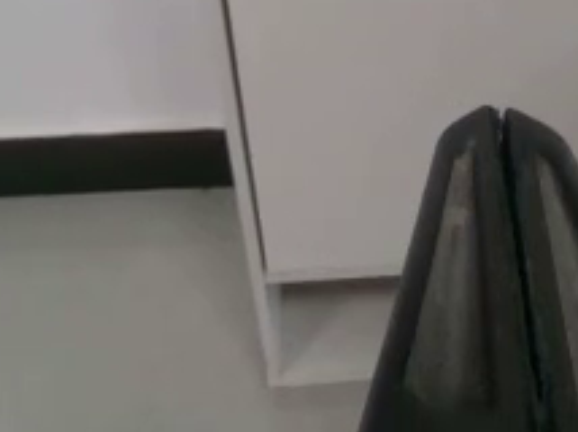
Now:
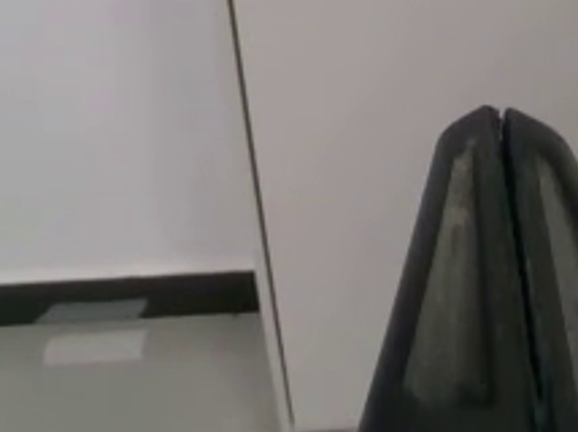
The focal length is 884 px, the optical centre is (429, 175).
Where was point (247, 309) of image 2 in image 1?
[218, 182]
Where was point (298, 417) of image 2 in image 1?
[275, 264]
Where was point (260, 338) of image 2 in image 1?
[238, 214]
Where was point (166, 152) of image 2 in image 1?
out of view
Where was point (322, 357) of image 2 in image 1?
[304, 173]
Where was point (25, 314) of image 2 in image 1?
out of view
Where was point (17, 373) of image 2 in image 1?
out of view
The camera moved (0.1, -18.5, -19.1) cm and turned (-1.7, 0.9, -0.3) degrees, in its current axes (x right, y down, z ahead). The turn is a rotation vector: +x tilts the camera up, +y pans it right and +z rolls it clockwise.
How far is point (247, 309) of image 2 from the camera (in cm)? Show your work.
Same point in image 1: (218, 182)
Lens distortion: small
Without the rotation = (218, 182) rotated by (1.7, -0.9, 0.3) degrees = (203, 155)
Disparity in y = 155 - 309 = -154 px
Pixels from centre = 155 - 175 = -20 px
Depth = (focal length * move down - pixels from centre * move ahead) / disparity = (884 * (-18.5) - (-20) * (-19.1)) / (-154) = (-16354 - 382) / (-154) = -16736 / (-154) = 108.7 cm
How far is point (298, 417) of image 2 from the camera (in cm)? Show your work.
Same point in image 1: (275, 264)
Lens distortion: small
Without the rotation = (275, 264) rotated by (1.7, -0.9, 0.3) degrees = (261, 237)
Disparity in y = 237 - 417 = -180 px
Pixels from centre = 237 - 175 = 62 px
Depth = (focal length * move down - pixels from centre * move ahead) / disparity = (884 * (-18.5) - 62 * (-19.1)) / (-180) = (-16354 - (-1184.2)) / (-180) = -15169.8 / (-180) = 84.3 cm
